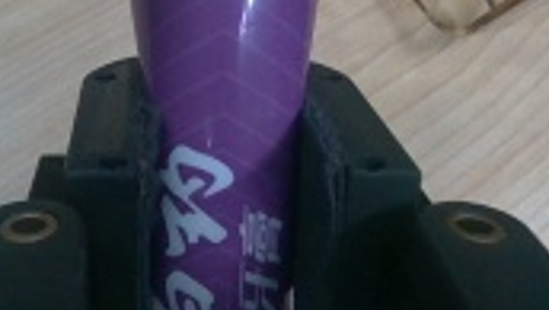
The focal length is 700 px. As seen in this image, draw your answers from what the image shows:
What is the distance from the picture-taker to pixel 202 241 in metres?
0.088

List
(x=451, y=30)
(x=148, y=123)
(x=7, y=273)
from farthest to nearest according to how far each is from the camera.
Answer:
1. (x=451, y=30)
2. (x=148, y=123)
3. (x=7, y=273)

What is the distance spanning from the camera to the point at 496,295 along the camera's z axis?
68mm

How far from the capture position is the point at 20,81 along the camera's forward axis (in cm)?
20.1

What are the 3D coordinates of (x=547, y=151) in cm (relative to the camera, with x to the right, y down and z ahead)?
(8.0, -0.2, 22.8)

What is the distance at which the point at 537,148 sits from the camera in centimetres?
22.7

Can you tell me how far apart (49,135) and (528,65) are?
5.98 inches

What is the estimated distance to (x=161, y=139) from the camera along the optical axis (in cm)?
8.8

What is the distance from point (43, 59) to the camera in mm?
204

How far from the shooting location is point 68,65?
20.5 cm

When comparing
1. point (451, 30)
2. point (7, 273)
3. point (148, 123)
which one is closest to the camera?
point (7, 273)

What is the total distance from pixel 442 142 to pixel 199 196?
0.482 ft

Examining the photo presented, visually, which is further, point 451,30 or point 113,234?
point 451,30

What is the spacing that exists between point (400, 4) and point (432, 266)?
0.565ft

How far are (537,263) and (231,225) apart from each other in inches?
1.33

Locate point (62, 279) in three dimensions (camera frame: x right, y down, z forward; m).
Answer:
(-0.020, 0.012, 0.064)

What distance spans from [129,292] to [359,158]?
0.099ft

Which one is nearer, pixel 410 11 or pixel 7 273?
pixel 7 273

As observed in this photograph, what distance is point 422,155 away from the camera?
0.219 meters

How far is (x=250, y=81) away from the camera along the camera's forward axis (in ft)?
0.282

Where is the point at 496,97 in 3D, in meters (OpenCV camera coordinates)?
(0.067, -0.018, 0.230)

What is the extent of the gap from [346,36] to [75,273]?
0.569 feet
